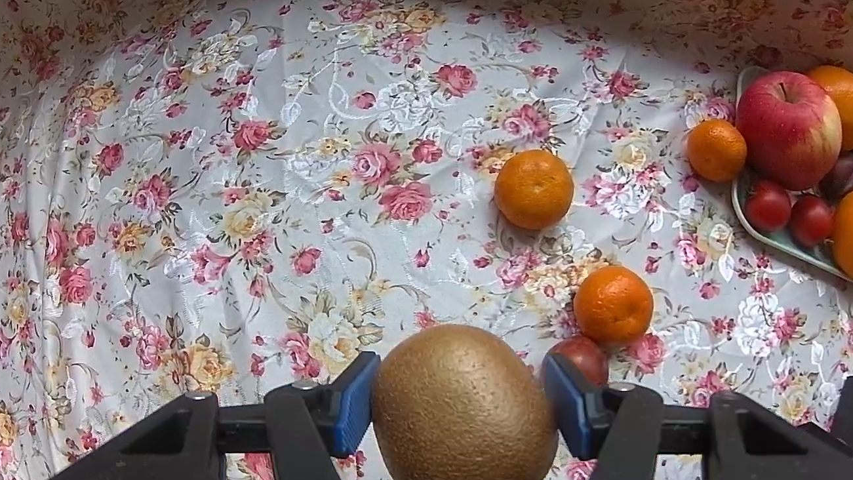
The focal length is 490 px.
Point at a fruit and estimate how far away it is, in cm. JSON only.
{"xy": [460, 415], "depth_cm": 11.1}
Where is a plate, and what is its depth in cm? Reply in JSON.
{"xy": [781, 240], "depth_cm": 29.3}
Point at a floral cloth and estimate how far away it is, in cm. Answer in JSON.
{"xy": [245, 68], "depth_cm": 29.5}
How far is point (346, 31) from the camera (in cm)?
30.6
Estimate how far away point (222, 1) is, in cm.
31.1
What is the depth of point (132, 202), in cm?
26.4
